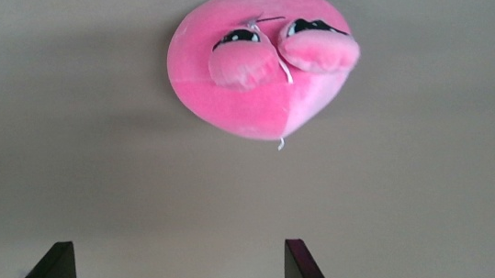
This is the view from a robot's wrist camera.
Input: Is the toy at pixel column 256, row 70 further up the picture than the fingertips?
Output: yes
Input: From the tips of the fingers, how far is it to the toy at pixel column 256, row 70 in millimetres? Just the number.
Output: 131
